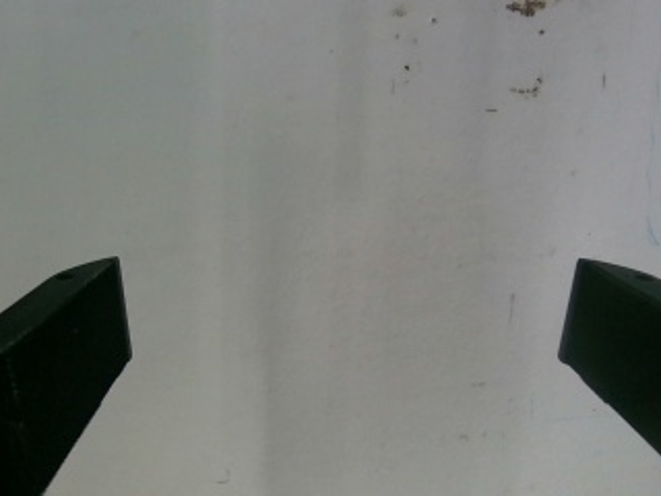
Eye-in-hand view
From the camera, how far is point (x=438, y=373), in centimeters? 21.5 cm
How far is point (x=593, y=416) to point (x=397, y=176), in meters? 0.156 m
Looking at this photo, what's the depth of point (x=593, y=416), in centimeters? 23.0 cm
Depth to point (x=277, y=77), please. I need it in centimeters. 18.3 cm
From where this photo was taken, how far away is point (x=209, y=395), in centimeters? 20.2 cm
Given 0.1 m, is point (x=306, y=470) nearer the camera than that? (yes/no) no
